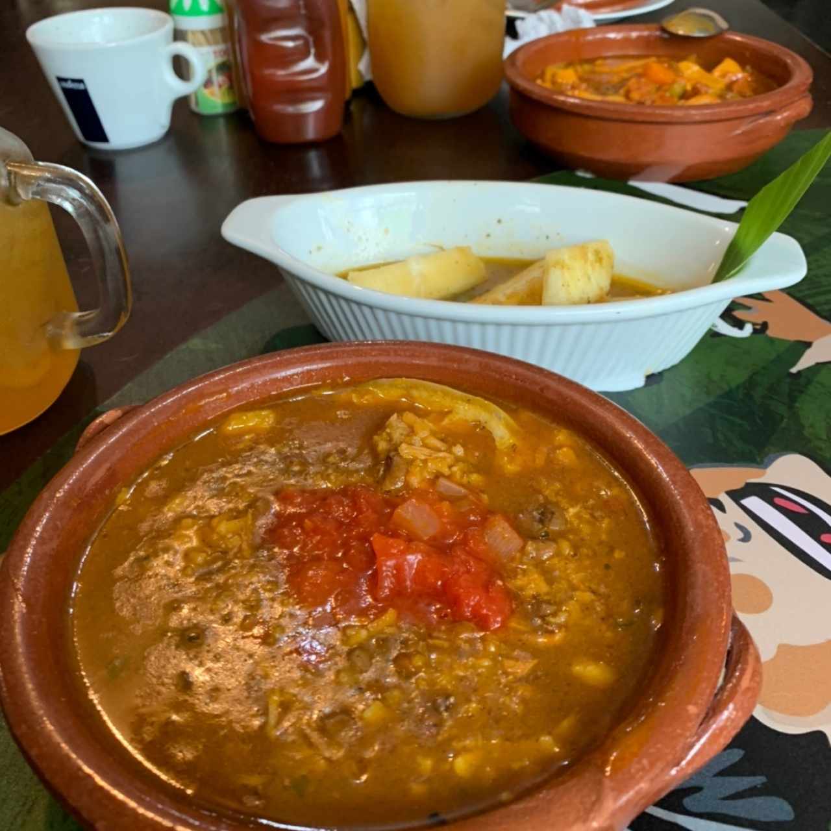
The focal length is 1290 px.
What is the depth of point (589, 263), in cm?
57.4
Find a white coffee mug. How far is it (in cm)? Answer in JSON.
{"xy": [114, 71], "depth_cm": 73.5}
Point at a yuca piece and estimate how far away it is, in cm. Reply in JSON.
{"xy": [558, 278], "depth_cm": 56.2}
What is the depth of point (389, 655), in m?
0.426
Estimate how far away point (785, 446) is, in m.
0.550
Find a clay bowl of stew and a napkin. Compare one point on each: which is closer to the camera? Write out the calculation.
Clay bowl of stew: pixel (657, 124), depth: about 69.6 cm
Napkin: pixel (548, 26), depth: about 87.9 cm
Comparison: 69.6 < 87.9
Closer to the camera: clay bowl of stew
